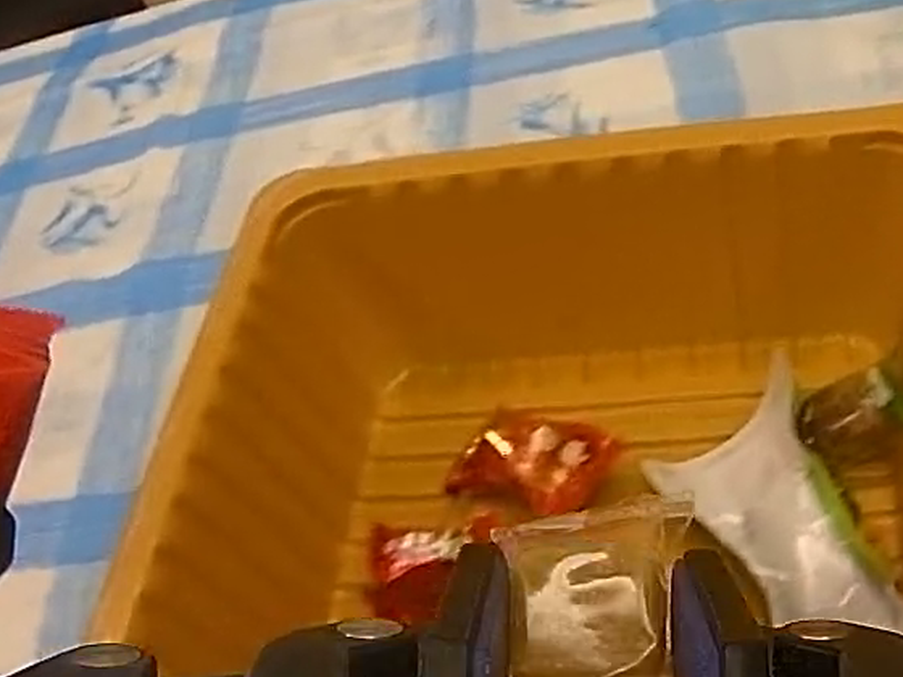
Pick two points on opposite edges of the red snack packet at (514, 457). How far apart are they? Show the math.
Physical size ~ 4.0 cm
Edge pixels: (467, 445), (601, 480)
Size in the image = sqrt((601 - 467)**2 + (480 - 445)**2) = 138 px
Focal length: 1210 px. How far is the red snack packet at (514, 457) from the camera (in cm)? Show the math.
Depth = focal length * physical size / size in the image = 1210 * 4.0 / 138 = 35.1 cm
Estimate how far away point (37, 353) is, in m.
0.178
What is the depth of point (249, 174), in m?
0.505
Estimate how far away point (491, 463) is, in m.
0.338
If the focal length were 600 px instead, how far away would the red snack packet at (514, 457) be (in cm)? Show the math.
Depth = focal length * physical size / size in the image = 600 * 4.0 / 138 = 17.4 cm
